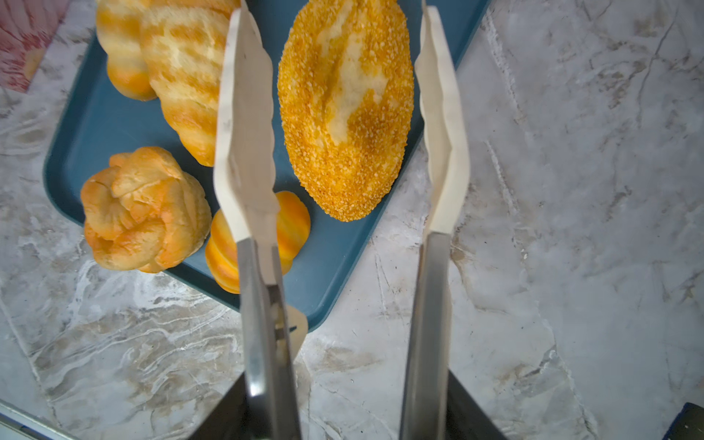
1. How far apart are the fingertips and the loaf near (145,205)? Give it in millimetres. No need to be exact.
181 mm
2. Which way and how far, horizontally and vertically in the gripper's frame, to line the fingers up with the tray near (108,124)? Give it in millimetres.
209 mm left, then 61 mm up
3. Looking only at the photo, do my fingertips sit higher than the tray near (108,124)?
no
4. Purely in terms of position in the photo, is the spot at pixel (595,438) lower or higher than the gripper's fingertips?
lower
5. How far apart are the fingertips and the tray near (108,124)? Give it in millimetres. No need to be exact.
271 mm
